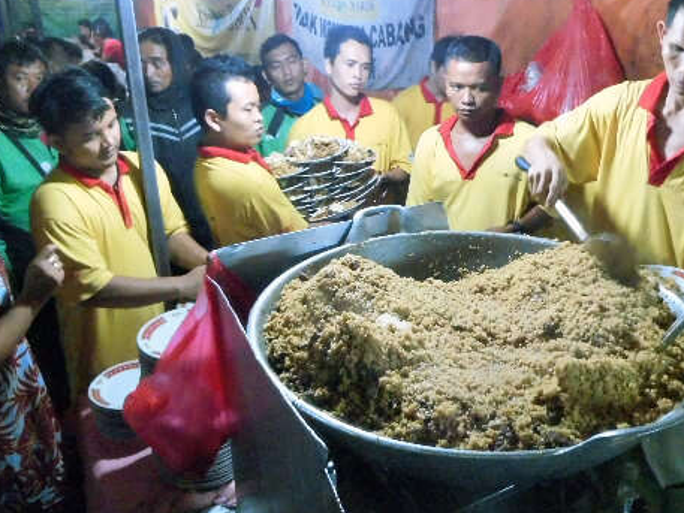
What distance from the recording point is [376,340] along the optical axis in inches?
41.3

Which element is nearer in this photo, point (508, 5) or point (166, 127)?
point (166, 127)

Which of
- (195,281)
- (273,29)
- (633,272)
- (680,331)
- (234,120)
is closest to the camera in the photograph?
(680,331)

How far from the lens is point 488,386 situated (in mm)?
991

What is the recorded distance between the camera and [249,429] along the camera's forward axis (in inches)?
49.0

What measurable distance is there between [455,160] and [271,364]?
205 cm

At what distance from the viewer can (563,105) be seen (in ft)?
13.3

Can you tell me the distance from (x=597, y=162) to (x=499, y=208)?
647mm

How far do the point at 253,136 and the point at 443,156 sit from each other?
975 millimetres

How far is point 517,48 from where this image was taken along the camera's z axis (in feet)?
18.3

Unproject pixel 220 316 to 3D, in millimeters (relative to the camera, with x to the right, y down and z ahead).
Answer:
(-258, 130, 1296)

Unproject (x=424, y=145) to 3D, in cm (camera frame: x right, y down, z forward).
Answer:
(45, -60, 311)

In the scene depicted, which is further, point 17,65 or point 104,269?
point 17,65

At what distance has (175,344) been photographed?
1365 millimetres

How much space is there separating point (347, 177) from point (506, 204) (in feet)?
2.61

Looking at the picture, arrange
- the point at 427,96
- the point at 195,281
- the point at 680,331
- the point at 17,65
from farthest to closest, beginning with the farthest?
the point at 427,96 → the point at 17,65 → the point at 195,281 → the point at 680,331

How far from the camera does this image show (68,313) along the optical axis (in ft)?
8.76

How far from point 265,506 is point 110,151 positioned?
1747 millimetres

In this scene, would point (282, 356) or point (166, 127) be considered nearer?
point (282, 356)

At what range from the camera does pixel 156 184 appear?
2411 millimetres

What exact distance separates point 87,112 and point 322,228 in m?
1.30

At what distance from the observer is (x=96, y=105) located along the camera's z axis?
2357 mm

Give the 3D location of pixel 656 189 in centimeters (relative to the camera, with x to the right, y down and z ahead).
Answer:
(115, -25, 200)
